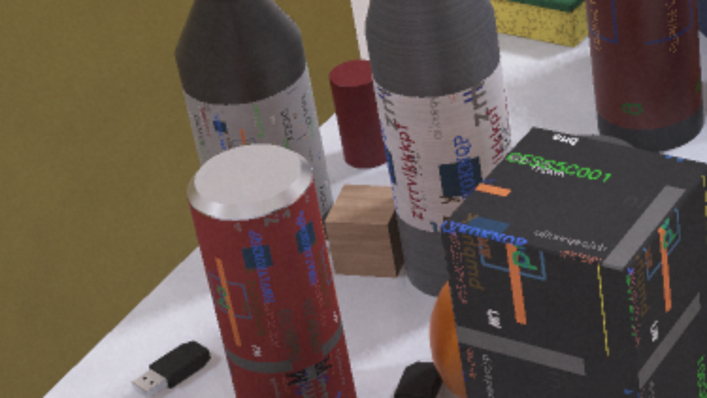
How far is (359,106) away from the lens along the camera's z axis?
110.2cm

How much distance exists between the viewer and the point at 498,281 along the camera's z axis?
715 mm

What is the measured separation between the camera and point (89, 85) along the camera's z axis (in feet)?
4.72

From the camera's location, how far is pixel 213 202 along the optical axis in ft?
2.87

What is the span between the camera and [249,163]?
2.934ft

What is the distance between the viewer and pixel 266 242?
87.6 centimetres
